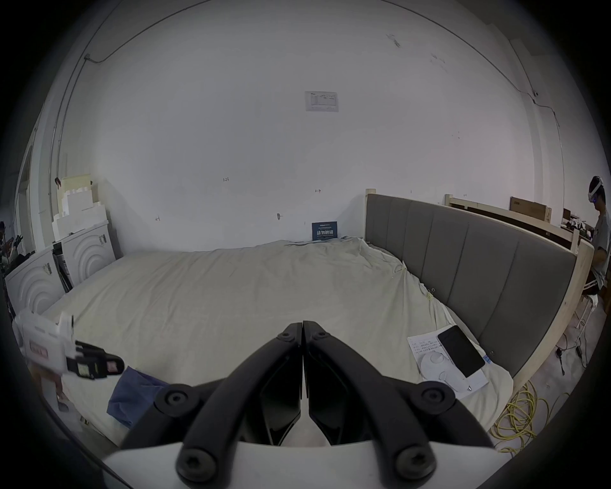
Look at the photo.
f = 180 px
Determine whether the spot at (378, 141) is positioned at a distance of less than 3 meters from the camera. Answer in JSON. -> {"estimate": true}
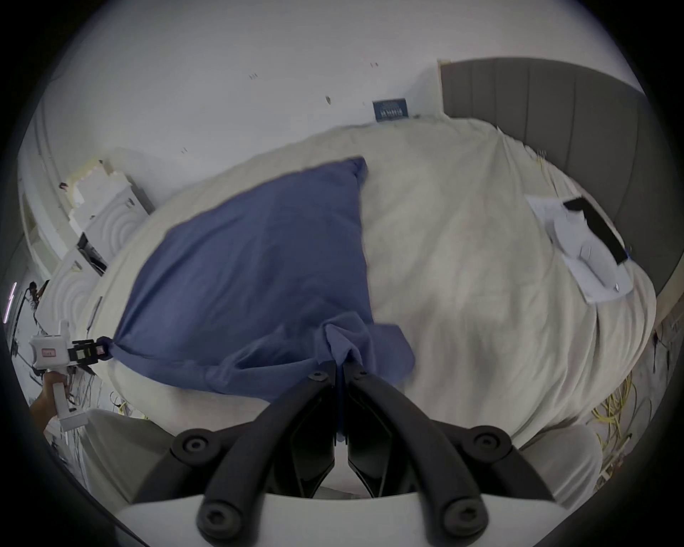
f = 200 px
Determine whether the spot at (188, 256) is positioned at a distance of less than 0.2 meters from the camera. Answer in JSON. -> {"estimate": false}
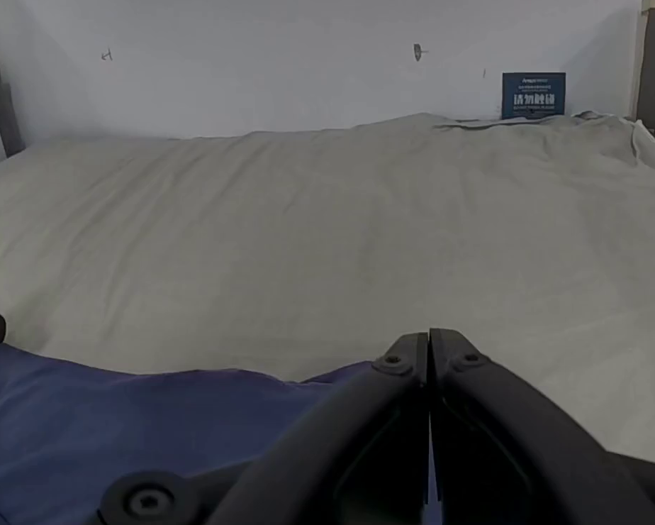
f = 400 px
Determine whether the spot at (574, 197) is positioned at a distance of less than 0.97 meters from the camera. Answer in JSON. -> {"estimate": true}
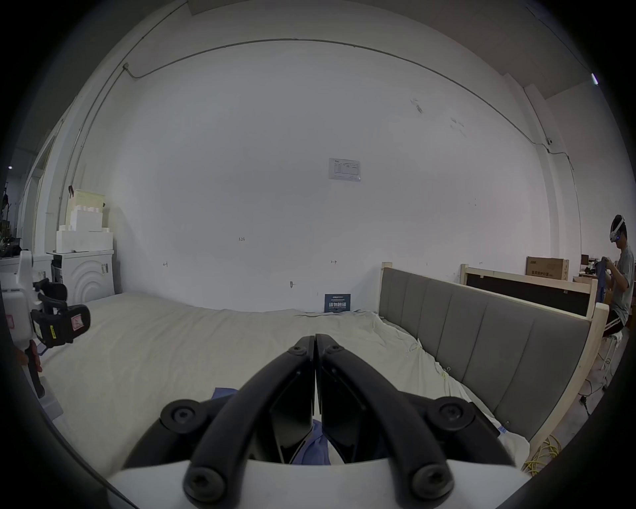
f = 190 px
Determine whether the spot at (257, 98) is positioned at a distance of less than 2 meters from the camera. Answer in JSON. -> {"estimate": true}
